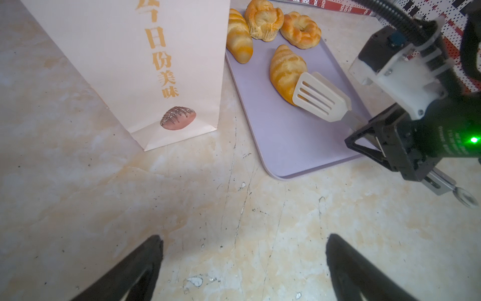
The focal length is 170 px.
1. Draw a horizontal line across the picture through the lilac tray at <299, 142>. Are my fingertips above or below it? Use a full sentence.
The fingertips appear below the lilac tray at <299, 142> in the picture.
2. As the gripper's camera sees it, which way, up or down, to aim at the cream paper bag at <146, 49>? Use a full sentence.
To aim directly at the cream paper bag, the end effector must shift, in its own camera frame, up.
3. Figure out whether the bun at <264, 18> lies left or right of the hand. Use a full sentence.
Horizontally, the bun at <264, 18> is offset from the gripper to the right.
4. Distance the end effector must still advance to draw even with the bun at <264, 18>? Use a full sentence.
The approach-axis offset between the TCP and the bun at <264, 18> is 363 mm.
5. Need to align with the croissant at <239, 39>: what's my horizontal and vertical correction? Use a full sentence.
Centering the claw on the croissant at <239, 39> means moving it 4 mm to the left and 117 mm up.
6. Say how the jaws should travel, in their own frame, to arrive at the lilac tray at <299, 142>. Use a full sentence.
Using the gripper's own axes, the move from the fingertips to the lilac tray at <299, 142> is 100 mm to the right, 37 mm down and 207 mm forward.
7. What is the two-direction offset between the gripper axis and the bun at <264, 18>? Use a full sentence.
The in-plane displacement from the gripper axis to the bun at <264, 18> amounts to 47 mm to the right and 156 mm up.
